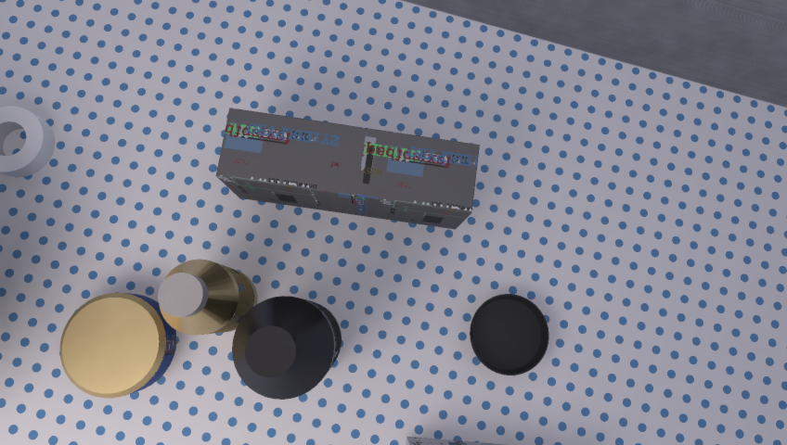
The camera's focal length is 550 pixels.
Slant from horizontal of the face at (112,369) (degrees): 0
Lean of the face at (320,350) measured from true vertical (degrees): 33
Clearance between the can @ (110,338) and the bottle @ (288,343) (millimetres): 74
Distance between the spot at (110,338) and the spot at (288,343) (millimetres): 209
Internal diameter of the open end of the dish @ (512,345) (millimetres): 68
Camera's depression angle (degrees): 80
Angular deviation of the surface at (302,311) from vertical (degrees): 33
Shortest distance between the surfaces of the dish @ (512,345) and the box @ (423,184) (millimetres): 70
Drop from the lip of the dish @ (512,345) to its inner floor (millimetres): 10
